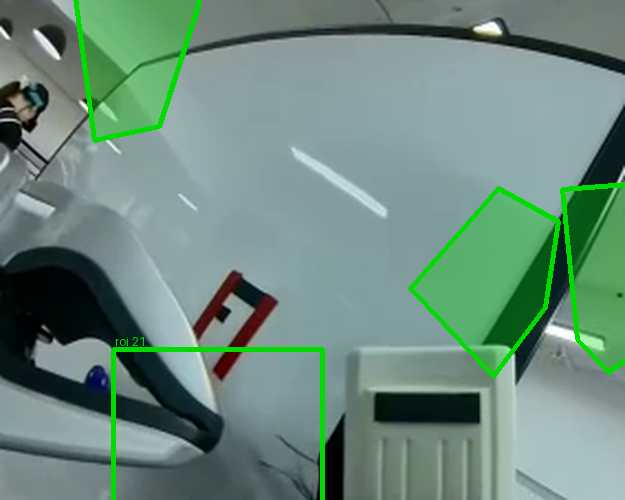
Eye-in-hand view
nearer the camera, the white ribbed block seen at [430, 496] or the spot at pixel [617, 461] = The white ribbed block seen at [430, 496]
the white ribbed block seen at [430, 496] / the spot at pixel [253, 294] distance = 14.2 centimetres
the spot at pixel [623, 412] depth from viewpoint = 230.2 centimetres
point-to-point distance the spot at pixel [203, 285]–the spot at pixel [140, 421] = 12.6 centimetres
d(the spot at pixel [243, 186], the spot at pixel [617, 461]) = 427.3 centimetres
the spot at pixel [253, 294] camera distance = 18.9 centimetres
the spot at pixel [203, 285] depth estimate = 21.6 centimetres
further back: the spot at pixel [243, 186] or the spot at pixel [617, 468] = The spot at pixel [617, 468]
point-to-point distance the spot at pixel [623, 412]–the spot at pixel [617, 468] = 66.7 centimetres
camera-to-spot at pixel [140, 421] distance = 9.3 centimetres
